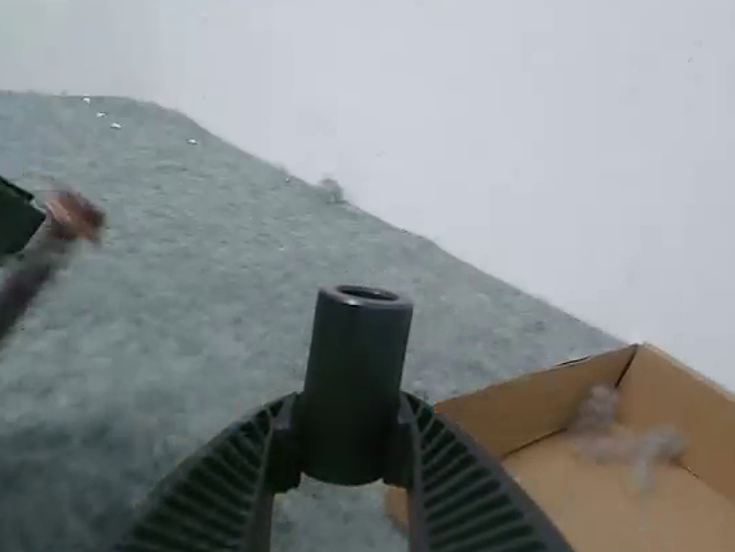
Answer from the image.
[INFO] depth to the sleeve @ (358, 363) (millimetres): 114
[INFO] camera distance difference the point at (573, 47) vs the point at (526, 514) (millimetres): 309
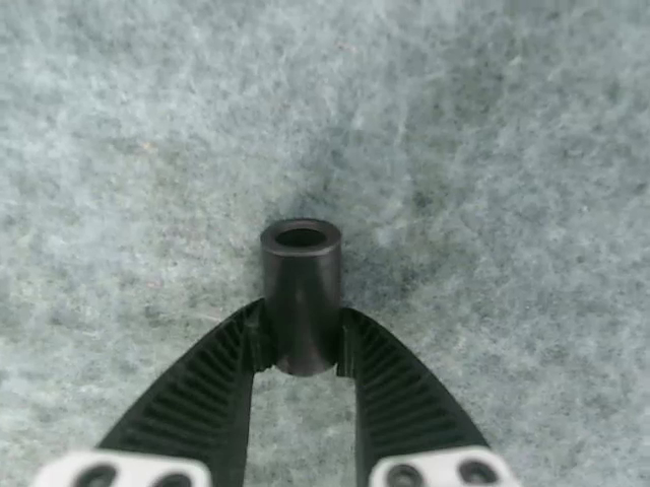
[INFO] depth to the black sleeve @ (302, 289) (millimetres): 103
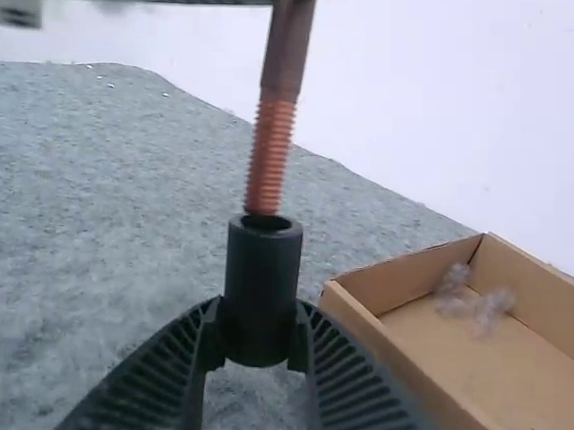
[INFO] depth to the point at (401, 18) (millimetres): 431
